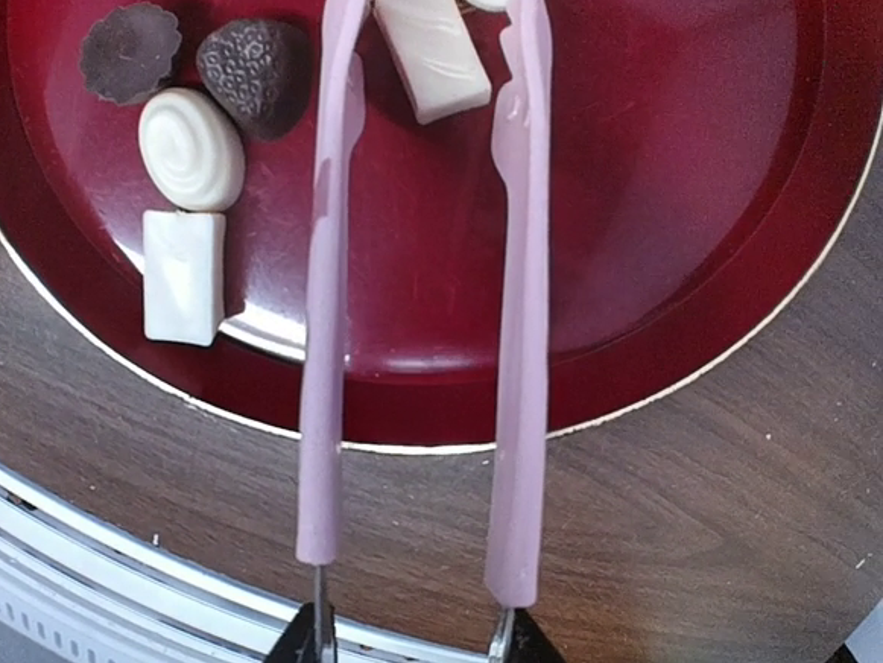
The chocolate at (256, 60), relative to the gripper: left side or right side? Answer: Left.
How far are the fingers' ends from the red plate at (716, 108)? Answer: 16.3cm.
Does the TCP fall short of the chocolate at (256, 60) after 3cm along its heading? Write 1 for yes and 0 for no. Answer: 1
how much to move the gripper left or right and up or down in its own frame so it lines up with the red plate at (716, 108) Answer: Right by 9.4cm, up by 10.4cm.
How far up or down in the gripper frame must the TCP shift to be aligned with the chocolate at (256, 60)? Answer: Up by 10.8cm.
